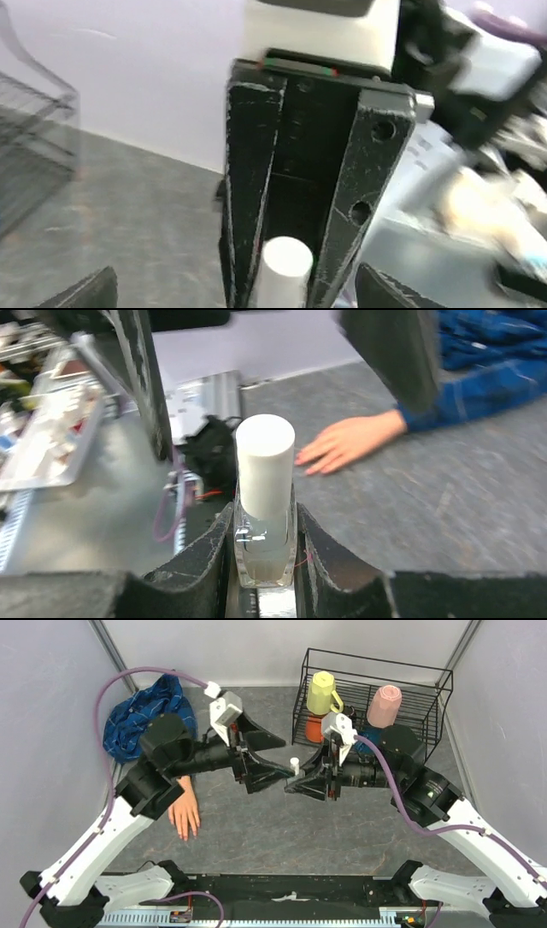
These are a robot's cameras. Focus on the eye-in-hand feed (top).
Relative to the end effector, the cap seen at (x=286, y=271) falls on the right.
